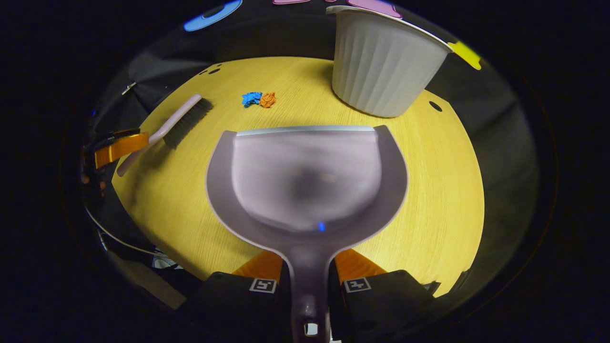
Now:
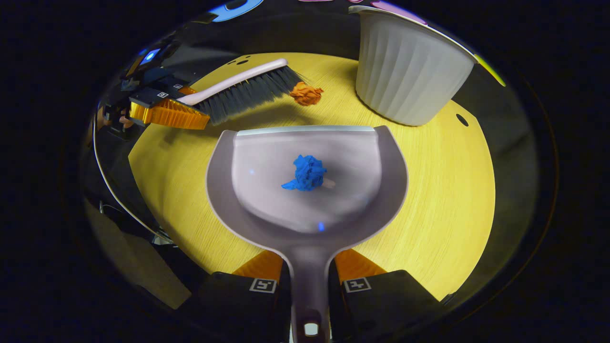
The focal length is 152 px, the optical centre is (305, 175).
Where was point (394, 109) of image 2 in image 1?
[372, 104]
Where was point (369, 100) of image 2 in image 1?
[347, 97]
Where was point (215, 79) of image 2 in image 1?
[190, 91]
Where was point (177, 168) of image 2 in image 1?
[172, 184]
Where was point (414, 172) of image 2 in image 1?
hidden
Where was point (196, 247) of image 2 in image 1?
[213, 261]
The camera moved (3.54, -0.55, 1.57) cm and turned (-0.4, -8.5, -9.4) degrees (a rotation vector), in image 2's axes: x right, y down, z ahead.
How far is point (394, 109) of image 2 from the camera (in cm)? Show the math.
Match in image 1: (372, 104)
Lens distortion: too large to triangulate
Depth ≈ 21.5 cm
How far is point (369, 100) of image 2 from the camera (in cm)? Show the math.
Match in image 1: (347, 97)
Lens distortion: too large to triangulate
Depth ≈ 24.2 cm
